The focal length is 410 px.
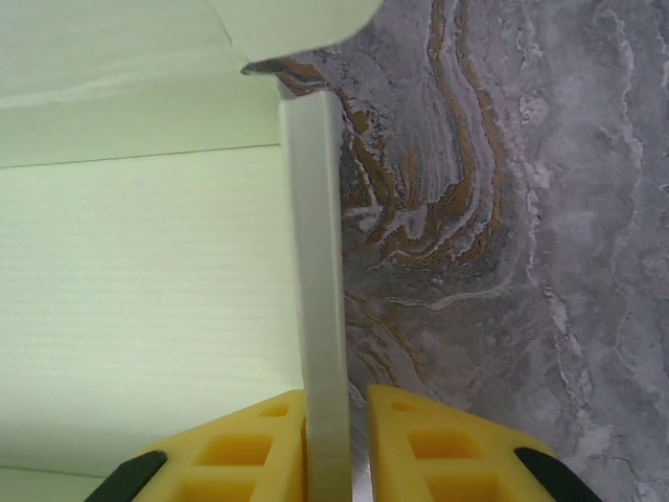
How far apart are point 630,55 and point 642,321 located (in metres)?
0.060

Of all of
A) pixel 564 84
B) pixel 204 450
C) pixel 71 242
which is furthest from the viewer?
pixel 71 242

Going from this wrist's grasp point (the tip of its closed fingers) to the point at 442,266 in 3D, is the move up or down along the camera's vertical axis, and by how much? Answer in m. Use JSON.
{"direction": "up", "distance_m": 0.032}

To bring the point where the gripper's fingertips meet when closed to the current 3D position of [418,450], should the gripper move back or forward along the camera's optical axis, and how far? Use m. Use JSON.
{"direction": "back", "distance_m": 0.023}

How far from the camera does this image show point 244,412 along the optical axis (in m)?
0.078

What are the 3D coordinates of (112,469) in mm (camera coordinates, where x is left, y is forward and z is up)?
(68, 123, -66)

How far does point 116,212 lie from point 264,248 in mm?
46

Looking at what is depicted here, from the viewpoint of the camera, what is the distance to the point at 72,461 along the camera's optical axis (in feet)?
0.414

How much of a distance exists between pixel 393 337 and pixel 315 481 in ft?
0.143

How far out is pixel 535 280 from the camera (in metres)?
0.098

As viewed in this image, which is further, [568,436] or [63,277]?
[63,277]

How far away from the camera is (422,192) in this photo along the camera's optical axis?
10.3cm

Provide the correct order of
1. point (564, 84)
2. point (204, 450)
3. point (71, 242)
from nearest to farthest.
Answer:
point (204, 450) < point (564, 84) < point (71, 242)

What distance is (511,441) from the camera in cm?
6.5

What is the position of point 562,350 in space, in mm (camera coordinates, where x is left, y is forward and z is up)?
(-55, 98, -24)

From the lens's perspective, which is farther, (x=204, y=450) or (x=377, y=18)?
(x=377, y=18)

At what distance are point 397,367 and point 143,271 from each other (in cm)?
7.6

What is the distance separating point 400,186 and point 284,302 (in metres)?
0.043

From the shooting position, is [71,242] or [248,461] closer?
[248,461]

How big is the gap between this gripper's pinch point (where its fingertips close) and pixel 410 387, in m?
0.023

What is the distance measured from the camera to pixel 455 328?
10.4cm

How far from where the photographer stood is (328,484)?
7.3cm

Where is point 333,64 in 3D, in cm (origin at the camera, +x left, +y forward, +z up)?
(0.1, 10.5, 4.8)

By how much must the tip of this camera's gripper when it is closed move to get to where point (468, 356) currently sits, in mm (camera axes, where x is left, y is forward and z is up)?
(-33, 10, 9)

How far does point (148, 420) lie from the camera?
0.391 ft

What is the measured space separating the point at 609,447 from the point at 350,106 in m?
0.105

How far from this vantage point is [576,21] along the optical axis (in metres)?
0.092
